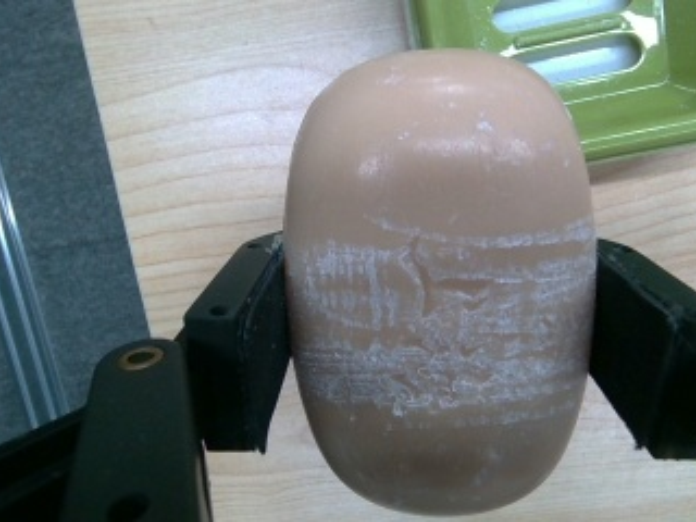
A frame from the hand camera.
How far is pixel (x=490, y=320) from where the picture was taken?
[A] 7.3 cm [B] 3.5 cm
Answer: [A] 7.3 cm
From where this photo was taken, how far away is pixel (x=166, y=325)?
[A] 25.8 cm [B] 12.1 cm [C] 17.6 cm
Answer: [C] 17.6 cm
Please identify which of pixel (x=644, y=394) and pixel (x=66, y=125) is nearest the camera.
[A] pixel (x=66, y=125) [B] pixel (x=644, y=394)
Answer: [B] pixel (x=644, y=394)
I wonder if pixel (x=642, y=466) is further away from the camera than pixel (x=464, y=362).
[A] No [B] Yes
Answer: [B] Yes
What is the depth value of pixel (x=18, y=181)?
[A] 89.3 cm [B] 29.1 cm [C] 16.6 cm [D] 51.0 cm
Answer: [A] 89.3 cm
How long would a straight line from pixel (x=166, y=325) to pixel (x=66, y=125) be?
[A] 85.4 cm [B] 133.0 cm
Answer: [A] 85.4 cm
